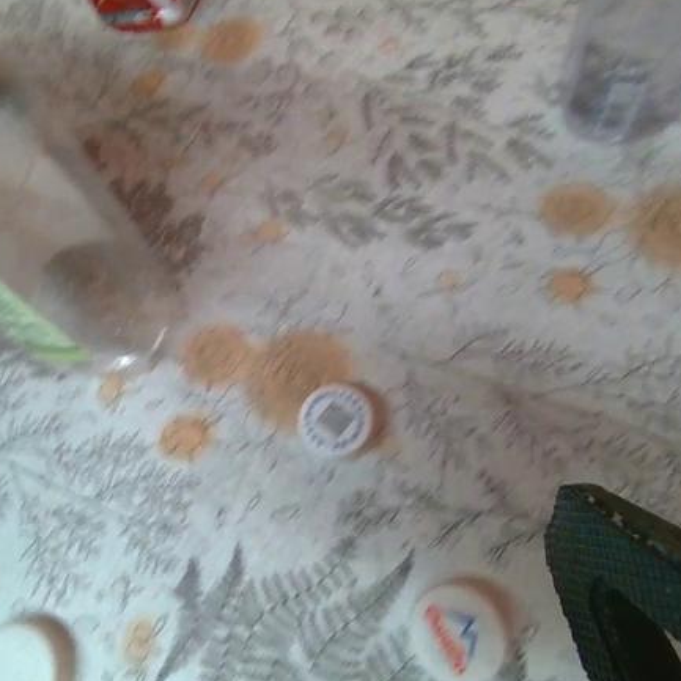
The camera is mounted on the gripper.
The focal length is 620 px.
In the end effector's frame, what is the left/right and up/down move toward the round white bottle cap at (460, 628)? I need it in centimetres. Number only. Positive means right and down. 6.6, 11.2
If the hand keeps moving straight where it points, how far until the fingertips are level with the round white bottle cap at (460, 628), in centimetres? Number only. 6.3
